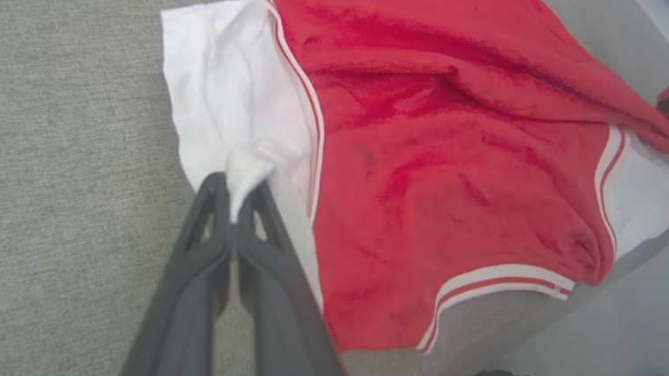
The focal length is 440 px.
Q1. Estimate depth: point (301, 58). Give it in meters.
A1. 0.236

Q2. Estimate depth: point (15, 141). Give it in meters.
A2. 0.161

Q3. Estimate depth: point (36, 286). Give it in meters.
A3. 0.152

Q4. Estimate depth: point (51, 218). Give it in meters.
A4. 0.161

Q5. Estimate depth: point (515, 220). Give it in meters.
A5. 0.290

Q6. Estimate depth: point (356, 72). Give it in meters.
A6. 0.262

